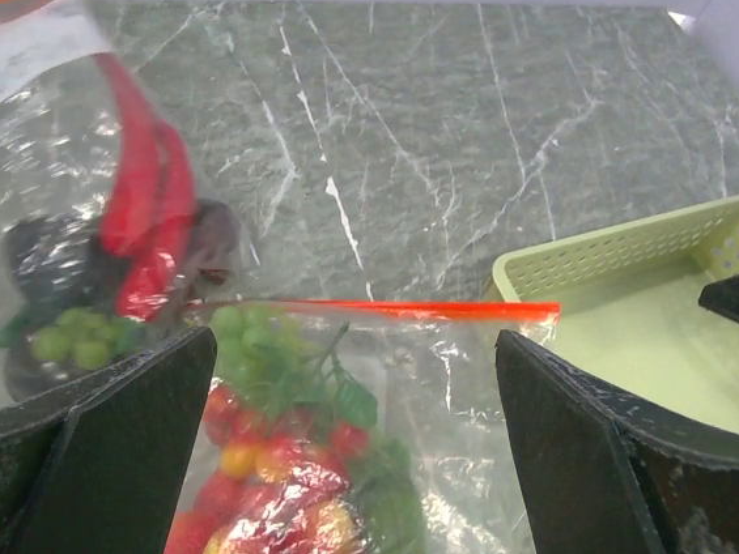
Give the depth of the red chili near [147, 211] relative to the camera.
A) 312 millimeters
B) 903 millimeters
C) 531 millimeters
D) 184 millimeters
A
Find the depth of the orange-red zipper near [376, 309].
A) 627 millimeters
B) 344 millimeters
B
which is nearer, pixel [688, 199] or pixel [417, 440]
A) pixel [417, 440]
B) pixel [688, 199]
A
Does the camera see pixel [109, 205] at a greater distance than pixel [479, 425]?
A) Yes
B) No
B
